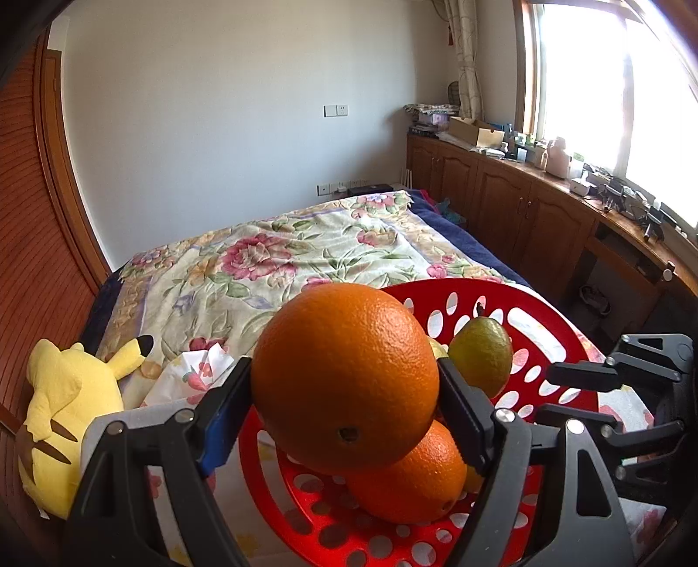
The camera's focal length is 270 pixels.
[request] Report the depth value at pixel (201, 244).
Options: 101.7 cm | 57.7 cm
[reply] 101.7 cm
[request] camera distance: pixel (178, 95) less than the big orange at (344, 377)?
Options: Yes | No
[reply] No
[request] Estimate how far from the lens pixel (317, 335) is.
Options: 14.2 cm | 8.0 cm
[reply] 8.0 cm
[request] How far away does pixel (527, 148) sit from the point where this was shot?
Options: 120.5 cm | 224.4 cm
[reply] 120.5 cm
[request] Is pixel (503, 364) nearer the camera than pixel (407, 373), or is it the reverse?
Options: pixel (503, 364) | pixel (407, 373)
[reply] pixel (407, 373)
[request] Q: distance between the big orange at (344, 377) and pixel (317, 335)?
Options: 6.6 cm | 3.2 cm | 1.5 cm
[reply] 1.5 cm
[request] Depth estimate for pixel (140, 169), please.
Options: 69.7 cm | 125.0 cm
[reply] 125.0 cm
